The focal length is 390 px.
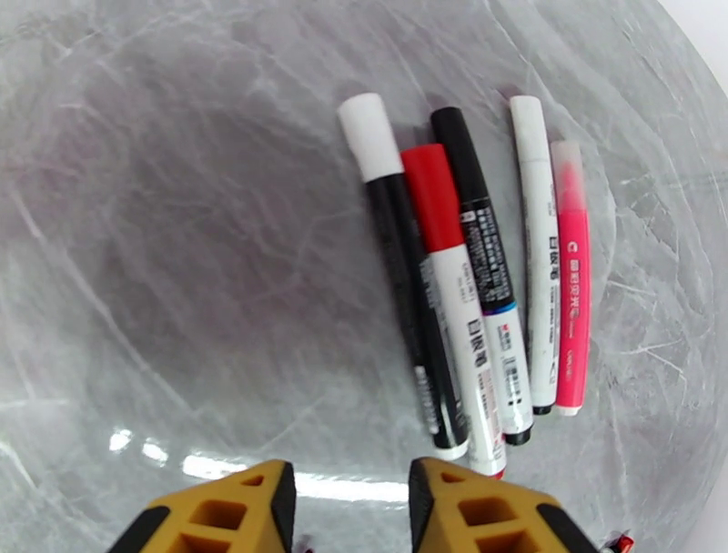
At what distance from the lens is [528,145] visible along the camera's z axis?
0.472 feet

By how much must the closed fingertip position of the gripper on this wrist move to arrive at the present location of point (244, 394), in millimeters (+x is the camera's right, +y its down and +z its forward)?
(-43, -9, 42)

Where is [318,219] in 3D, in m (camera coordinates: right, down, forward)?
(-0.013, -0.024, 0.135)

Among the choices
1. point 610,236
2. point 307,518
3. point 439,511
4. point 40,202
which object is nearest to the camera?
point 439,511

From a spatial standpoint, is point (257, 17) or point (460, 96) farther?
point (460, 96)

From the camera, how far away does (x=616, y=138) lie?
175mm

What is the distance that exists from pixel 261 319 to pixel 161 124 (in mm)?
83

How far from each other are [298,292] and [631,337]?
0.647ft

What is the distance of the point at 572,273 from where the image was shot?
0.15 metres

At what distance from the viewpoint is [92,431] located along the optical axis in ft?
0.38

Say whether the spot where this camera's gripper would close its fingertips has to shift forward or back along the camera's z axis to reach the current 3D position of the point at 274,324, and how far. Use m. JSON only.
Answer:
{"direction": "forward", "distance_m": 0.043}

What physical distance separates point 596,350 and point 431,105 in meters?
0.15

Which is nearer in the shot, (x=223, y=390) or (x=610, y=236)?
(x=223, y=390)

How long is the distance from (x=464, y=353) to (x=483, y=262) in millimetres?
35

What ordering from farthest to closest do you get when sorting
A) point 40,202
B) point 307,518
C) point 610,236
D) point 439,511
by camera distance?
point 610,236
point 307,518
point 40,202
point 439,511

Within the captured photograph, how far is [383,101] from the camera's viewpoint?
0.14 meters

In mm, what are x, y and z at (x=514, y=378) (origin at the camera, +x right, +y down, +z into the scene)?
(65, 37, 142)

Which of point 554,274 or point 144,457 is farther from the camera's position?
point 554,274

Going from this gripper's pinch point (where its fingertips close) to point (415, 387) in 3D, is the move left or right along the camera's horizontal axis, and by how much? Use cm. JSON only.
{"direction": "right", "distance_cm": 2.1}

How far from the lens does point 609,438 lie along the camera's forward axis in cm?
18.6

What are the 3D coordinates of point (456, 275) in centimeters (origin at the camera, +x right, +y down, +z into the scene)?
(3.6, -0.4, 13.3)

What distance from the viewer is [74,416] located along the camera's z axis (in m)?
0.11

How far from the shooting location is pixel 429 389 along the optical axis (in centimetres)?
13.7

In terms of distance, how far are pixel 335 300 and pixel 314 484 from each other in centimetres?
7.6

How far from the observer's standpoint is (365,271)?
14.0 centimetres

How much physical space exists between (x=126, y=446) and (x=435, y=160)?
0.16 metres

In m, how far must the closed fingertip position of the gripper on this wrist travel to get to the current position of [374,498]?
0.07
